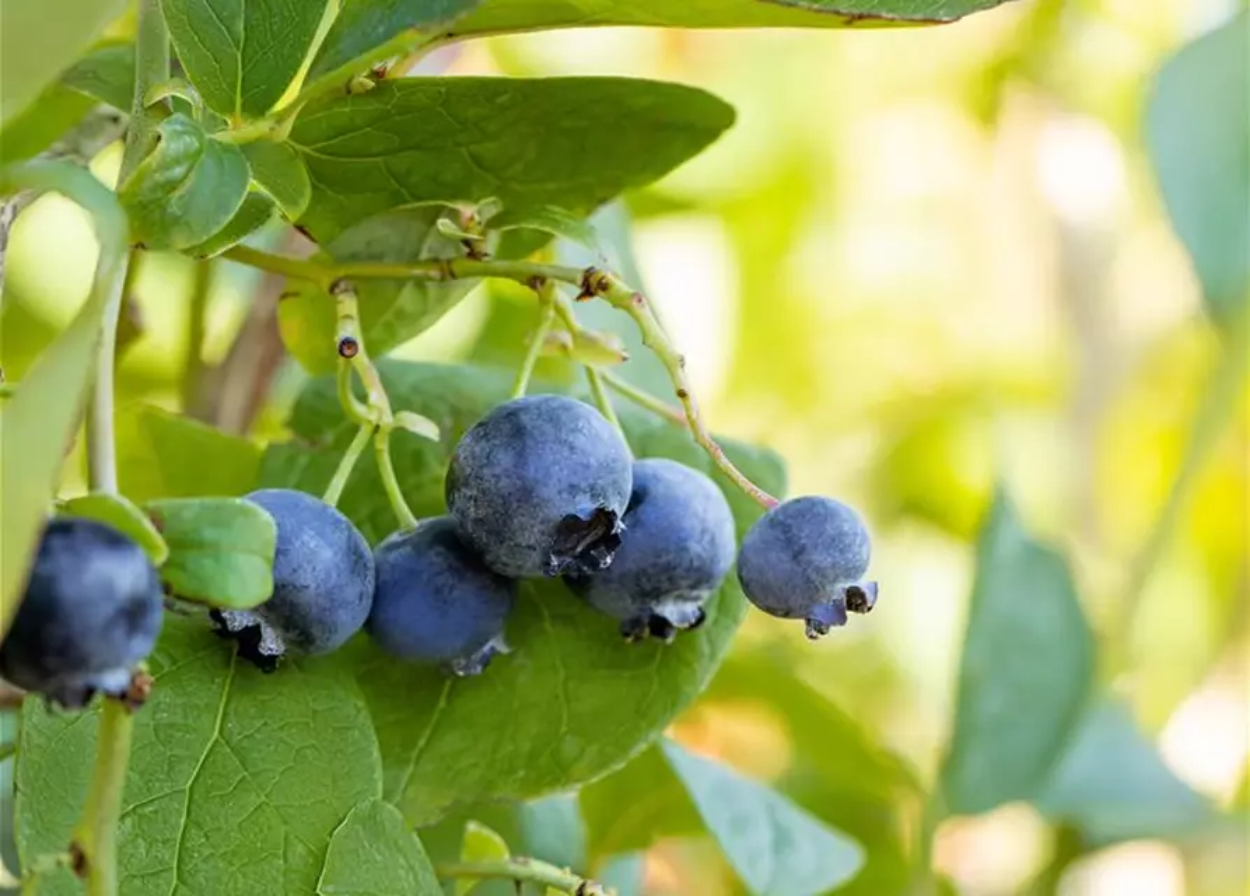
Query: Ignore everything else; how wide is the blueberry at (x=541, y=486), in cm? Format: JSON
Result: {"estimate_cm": 1.4}
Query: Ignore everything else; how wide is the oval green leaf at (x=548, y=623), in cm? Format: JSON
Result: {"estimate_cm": 4.0}
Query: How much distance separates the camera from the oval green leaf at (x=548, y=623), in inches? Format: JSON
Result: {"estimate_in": 8.2}
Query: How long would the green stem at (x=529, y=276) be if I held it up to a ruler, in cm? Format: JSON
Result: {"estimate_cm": 4.8}
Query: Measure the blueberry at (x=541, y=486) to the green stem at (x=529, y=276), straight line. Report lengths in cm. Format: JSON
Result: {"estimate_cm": 2.0}
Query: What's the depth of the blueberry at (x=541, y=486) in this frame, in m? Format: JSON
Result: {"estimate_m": 0.184}
